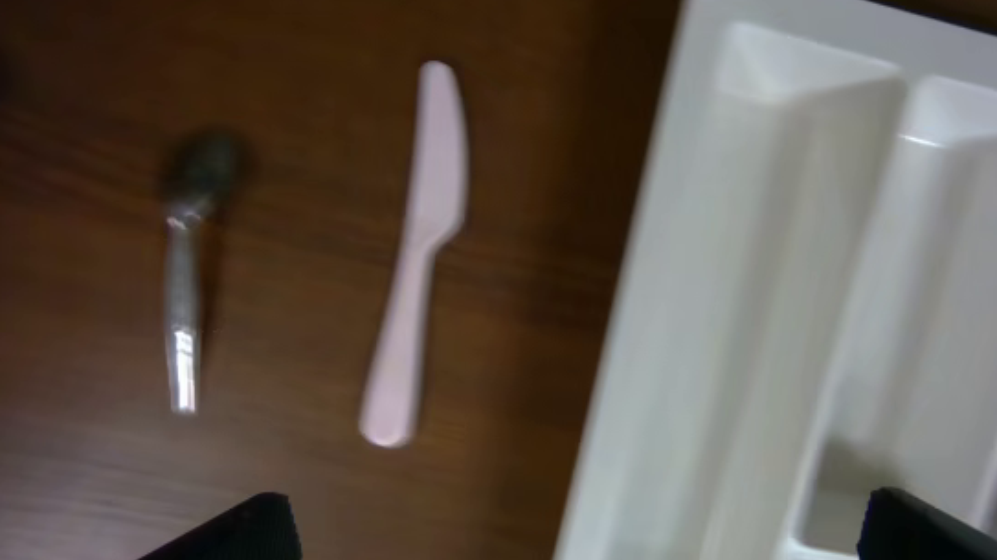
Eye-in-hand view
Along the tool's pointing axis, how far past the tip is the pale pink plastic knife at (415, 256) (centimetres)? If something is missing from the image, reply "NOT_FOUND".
approximately 18.5 cm

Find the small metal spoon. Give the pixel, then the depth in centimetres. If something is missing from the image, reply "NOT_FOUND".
(184, 265), 26.6 cm

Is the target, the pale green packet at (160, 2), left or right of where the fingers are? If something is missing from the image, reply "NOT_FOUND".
NOT_FOUND

